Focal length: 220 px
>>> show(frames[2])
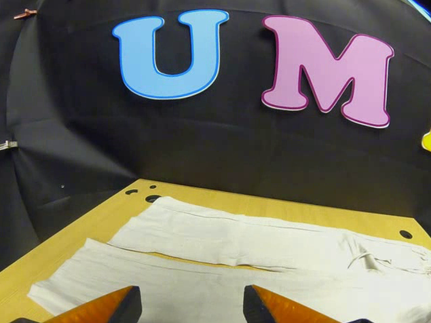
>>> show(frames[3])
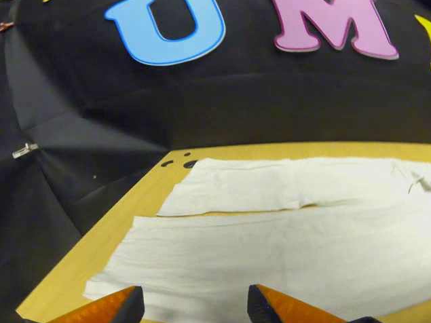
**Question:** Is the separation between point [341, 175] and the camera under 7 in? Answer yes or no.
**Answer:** no

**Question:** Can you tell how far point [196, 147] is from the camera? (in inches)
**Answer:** 29.7 in

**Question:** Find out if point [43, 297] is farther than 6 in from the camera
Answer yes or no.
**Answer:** yes

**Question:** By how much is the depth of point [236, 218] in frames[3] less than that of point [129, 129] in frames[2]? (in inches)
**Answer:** 10.4 in

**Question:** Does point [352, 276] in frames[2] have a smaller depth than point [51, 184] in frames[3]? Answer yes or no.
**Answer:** yes

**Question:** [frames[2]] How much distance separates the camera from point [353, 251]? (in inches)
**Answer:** 15.4 in

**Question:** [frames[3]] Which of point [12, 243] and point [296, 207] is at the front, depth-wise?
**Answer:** point [296, 207]

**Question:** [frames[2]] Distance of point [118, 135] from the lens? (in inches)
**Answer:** 26.2 in

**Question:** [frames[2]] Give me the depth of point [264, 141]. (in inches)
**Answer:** 22.5 in

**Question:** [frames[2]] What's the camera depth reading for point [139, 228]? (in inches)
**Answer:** 19.2 in

